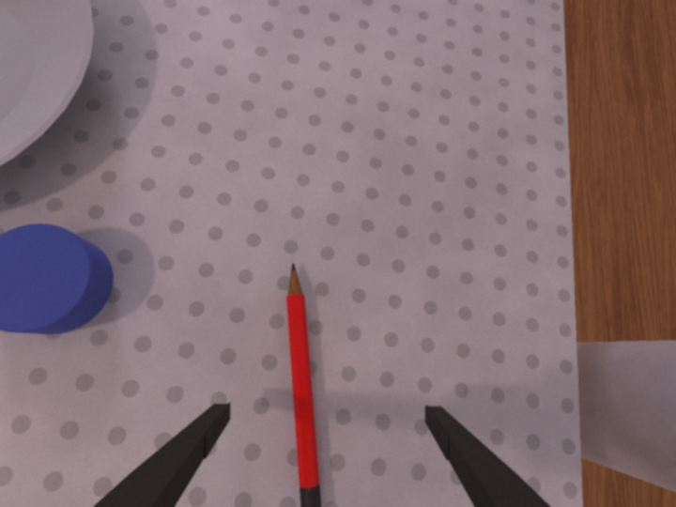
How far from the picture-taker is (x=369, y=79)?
8.64 inches

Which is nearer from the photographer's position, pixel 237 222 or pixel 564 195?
pixel 237 222

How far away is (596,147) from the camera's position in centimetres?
139.0

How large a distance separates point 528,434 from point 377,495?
8.1 centimetres

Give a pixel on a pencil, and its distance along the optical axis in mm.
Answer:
[302, 395], 160 mm

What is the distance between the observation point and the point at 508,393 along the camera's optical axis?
0.182 metres

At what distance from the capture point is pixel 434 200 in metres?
0.204

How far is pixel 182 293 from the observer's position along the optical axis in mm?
172

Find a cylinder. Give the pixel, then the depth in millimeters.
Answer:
[51, 280], 146 millimeters

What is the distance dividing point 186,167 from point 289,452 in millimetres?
149

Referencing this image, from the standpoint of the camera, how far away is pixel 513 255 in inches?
7.98

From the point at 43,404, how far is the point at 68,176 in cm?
10.6

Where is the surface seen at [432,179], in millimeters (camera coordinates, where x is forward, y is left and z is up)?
(208, -55, 43)

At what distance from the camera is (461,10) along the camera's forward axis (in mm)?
245

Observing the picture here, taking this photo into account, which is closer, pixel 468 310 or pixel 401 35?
pixel 468 310

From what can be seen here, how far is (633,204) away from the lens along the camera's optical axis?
4.417ft

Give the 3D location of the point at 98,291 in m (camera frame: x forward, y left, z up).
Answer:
(0.156, 0.104, -0.016)

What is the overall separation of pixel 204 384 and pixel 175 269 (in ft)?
0.183

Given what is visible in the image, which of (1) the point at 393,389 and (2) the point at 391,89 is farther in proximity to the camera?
(2) the point at 391,89
